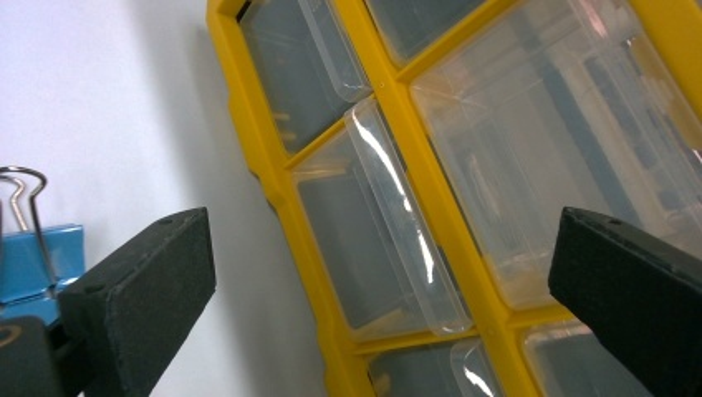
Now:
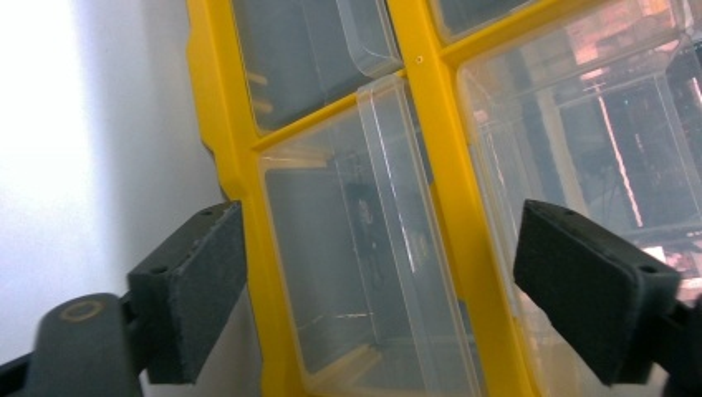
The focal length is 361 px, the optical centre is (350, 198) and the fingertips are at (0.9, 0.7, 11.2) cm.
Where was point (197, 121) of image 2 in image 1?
[244, 156]
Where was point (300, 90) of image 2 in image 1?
[316, 117]
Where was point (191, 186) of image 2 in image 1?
[246, 203]
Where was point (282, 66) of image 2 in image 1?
[301, 102]
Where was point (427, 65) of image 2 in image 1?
[388, 88]
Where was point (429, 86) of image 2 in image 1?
[392, 102]
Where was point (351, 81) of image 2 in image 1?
[344, 106]
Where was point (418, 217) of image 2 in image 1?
[401, 203]
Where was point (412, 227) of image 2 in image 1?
[400, 211]
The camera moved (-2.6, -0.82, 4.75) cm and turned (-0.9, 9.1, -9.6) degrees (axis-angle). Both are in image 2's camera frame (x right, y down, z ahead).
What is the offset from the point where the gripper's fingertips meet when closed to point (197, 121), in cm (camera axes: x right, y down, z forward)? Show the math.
Match in image 1: (244, 156)
Lens distortion: small
Corrected for the turn = (244, 156) rotated by (0.9, -9.1, 9.6) degrees = (188, 124)
Parallax in x = 188 − 197 = -9 px, too small to triangulate
Depth by eye ≈ 17.7 cm
Right of the camera = (x − centre x) × depth ÷ focal length = (197 − 350) × 17.7 ÷ 361 = -7.5 cm
Down from the camera = (y − centre y) × depth ÷ focal length = (121 − 198) × 17.7 ÷ 361 = -3.8 cm
Offset = (right, down, depth) − fingertips = (-7.5, -3.8, 17.7) − (0.9, 0.7, 11.2) = (-8.4, -4.5, 6.5) cm
Is that point where the fingertips would close? no
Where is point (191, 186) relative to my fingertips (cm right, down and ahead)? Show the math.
Match in image 1: (246, 203)
Lens distortion: small, but the shift is too small to rely on once the turn is undone
Depth by eye ≈ 16.6 cm
Right of the camera = (x − centre x) × depth ÷ focal length = (191 − 350) × 16.6 ÷ 361 = -7.3 cm
Down from the camera = (y − centre y) × depth ÷ focal length = (186 − 198) × 16.6 ÷ 361 = -0.6 cm
Offset = (right, down, depth) − fingertips = (-7.3, -0.6, 16.6) − (0.9, 0.7, 11.2) = (-8.2, -1.3, 5.4) cm
Is that point where the fingertips would close? no
